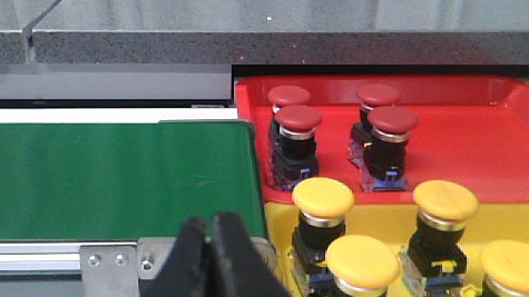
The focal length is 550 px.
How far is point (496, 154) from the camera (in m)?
0.535
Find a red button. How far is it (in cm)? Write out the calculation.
Pixel: (297, 118)
Opposite edges: (275, 118), (321, 118)
Size in the image = 321 - 275 = 46 px
Real size ~ 3.7 cm
Depth = focal length * real size / size in the image = 550 * 3.7 / 46 = 44.2 cm
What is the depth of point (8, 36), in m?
0.592
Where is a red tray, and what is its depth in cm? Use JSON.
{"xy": [489, 135], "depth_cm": 57.1}
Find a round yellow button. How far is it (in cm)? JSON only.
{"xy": [516, 265], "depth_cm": 29.1}
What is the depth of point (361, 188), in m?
0.485
